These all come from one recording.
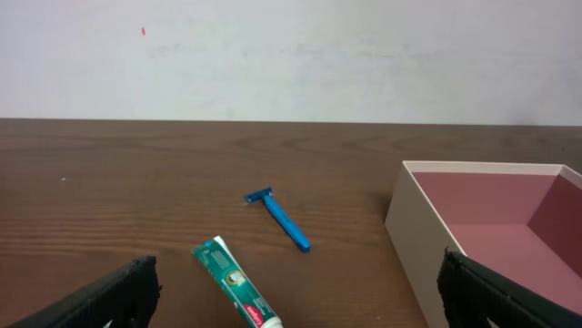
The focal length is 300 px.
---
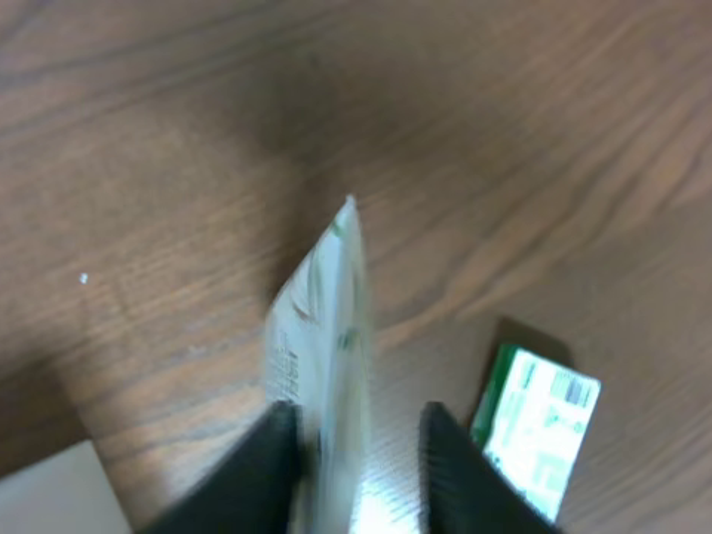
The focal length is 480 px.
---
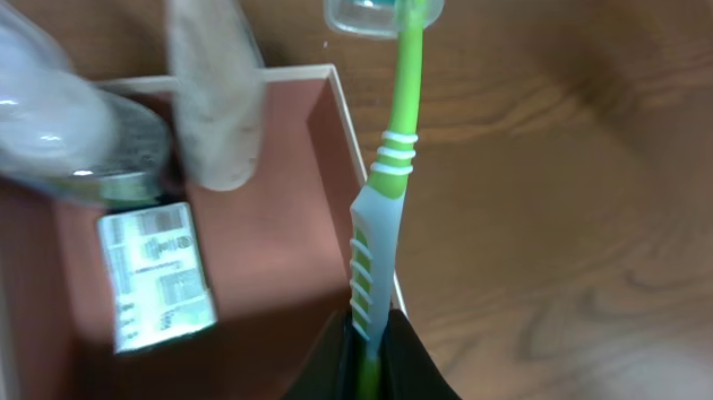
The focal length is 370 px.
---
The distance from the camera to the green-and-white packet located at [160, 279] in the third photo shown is 0.237 metres.
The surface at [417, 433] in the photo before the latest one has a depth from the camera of 0.283 metres.
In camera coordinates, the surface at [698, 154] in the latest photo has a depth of 0.496 metres.
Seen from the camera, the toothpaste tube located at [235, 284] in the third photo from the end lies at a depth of 0.264 metres.
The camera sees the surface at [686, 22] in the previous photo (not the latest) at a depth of 0.313 metres.
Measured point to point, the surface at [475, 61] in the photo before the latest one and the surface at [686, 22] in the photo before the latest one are 0.147 metres apart.
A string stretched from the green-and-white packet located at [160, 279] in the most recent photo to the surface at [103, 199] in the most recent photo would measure 0.060 metres.
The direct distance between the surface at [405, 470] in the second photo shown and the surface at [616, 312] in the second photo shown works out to 0.162 metres.
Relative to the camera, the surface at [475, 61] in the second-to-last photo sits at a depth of 0.298 metres.
